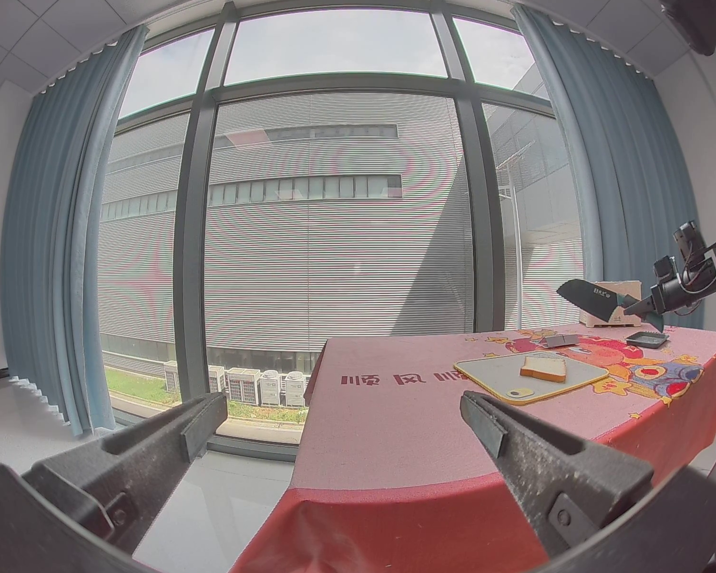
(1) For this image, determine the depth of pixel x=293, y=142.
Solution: Around 44.6 in.
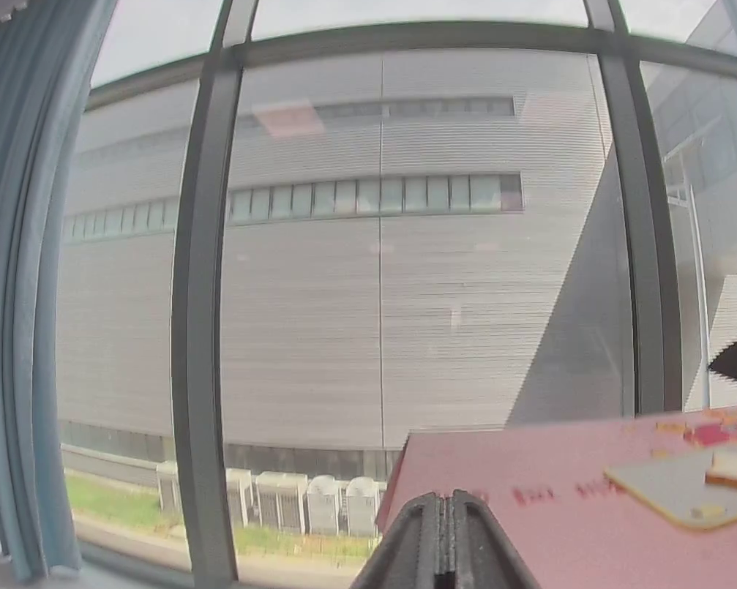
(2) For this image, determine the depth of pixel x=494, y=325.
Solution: Around 44.8 in.
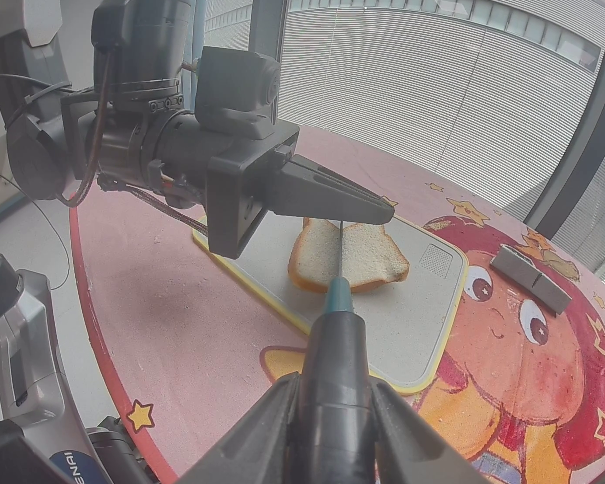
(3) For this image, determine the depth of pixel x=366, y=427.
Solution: Around 2.1 in.
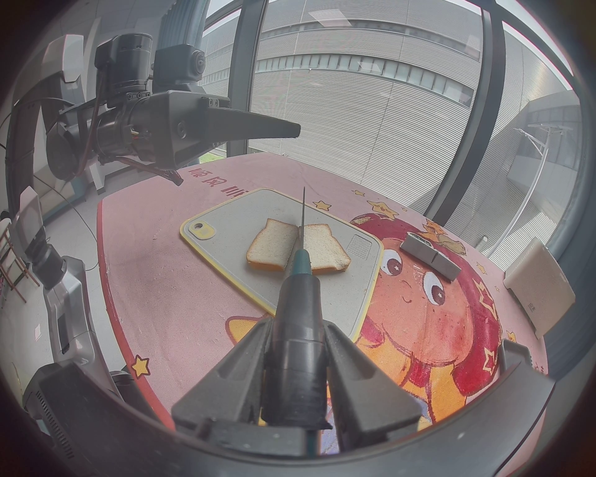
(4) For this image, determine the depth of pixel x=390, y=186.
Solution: Around 31.2 in.
